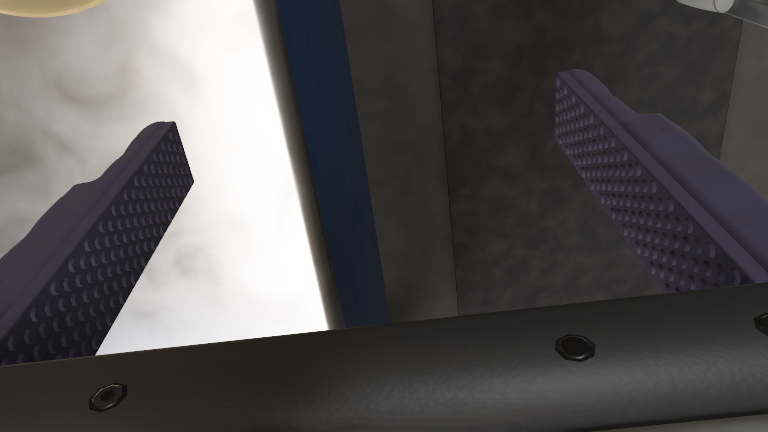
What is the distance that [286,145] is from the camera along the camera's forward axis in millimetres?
366

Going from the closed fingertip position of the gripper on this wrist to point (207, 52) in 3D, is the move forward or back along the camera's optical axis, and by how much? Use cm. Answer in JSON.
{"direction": "forward", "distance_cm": 13.0}

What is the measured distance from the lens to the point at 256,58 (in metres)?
0.34

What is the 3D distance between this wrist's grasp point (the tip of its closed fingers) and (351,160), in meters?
0.60

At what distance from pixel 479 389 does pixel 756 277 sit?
0.06 m

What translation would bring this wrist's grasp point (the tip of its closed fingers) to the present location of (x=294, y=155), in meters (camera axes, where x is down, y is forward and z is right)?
(-0.008, 0.165, -0.050)

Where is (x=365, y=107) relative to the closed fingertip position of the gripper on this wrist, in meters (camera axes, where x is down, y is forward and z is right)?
(-0.197, 1.036, -0.033)

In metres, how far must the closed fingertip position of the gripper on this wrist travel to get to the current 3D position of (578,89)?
0.07

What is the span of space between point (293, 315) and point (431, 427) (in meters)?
0.38

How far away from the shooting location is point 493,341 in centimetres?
7.5

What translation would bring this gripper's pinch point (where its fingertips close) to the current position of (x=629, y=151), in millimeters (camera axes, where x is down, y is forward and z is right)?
(15, -65, 64)

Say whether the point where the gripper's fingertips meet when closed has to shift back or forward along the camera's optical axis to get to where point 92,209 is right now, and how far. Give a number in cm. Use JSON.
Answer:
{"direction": "back", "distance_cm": 5.7}

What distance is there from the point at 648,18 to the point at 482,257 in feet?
2.03

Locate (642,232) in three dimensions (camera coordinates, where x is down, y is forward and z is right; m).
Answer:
(0.004, 0.139, 0.061)

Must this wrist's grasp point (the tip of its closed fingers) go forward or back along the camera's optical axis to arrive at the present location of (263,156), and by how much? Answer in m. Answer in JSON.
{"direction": "forward", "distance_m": 0.163}

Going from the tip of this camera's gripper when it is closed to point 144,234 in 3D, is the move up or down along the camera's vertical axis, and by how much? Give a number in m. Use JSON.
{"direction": "down", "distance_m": 0.035}

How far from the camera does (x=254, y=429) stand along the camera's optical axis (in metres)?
0.07

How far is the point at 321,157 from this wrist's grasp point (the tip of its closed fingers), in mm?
314

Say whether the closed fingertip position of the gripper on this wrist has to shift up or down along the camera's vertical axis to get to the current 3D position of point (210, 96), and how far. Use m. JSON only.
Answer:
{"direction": "up", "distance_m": 0.040}

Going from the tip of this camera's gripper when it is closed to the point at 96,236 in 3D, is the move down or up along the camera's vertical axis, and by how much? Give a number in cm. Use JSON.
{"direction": "down", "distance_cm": 3.5}
